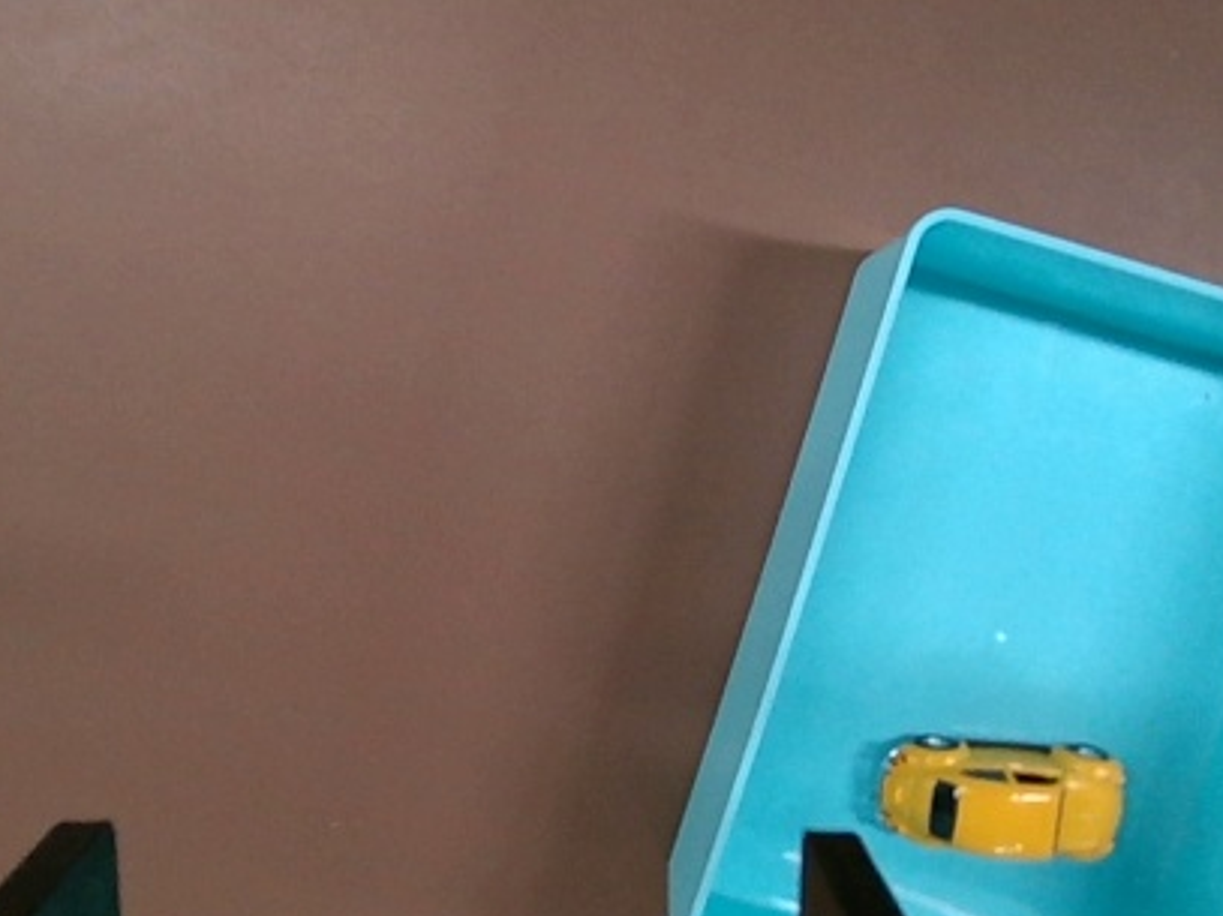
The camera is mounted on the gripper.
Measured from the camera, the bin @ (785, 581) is 442 millimeters away.
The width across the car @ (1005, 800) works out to 47 millimeters.
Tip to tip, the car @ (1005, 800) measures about 104 millimeters.
